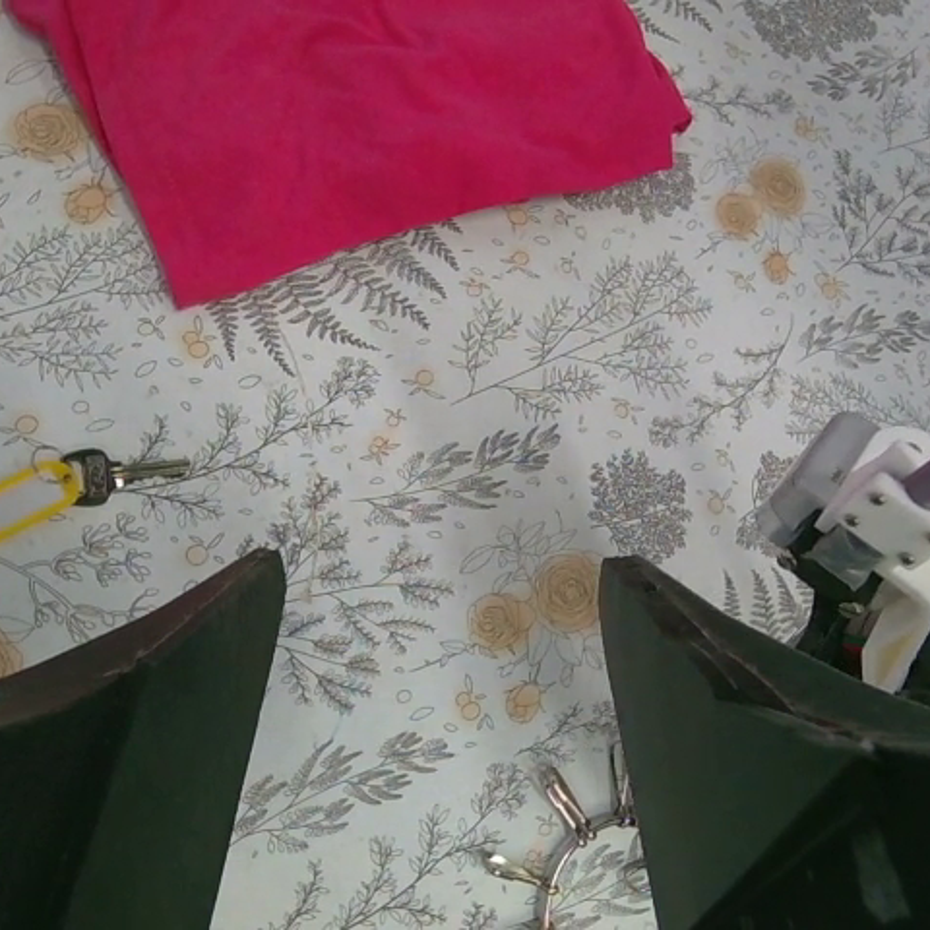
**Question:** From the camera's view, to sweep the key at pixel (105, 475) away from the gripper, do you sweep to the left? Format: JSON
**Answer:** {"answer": "yes"}

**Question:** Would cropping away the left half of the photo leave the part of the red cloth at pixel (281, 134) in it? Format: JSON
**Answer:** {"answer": "no"}

